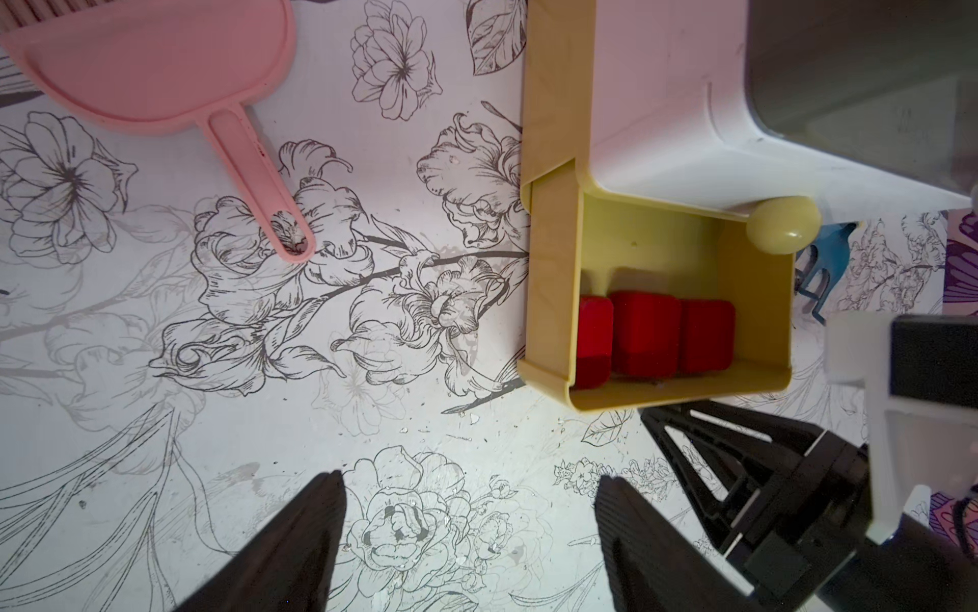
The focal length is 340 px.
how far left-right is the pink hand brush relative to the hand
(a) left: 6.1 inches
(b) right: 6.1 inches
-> (a)
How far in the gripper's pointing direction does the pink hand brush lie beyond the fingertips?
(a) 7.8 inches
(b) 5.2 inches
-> (b)
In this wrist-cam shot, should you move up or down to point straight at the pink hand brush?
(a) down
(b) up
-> (b)
